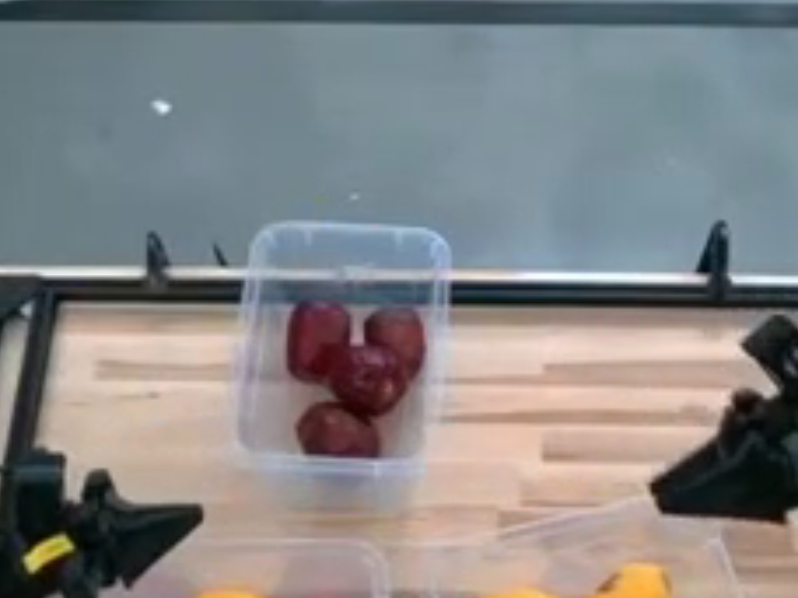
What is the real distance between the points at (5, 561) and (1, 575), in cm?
1.1
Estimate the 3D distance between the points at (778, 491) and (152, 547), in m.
0.47
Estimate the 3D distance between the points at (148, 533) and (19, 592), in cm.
10.6
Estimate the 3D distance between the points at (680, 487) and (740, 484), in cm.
3.6
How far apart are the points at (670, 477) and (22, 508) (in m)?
0.47
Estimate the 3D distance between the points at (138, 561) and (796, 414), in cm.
49.6
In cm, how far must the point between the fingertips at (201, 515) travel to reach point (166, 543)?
3.4
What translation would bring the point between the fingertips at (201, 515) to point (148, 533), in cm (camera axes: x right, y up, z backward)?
-3.7, -1.3, 1.6
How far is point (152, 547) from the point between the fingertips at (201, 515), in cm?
4.5
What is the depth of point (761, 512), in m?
0.69
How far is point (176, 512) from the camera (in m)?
0.87
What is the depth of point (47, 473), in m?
0.82
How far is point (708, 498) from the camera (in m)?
0.70
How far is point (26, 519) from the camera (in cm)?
82.9
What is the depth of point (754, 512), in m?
0.69
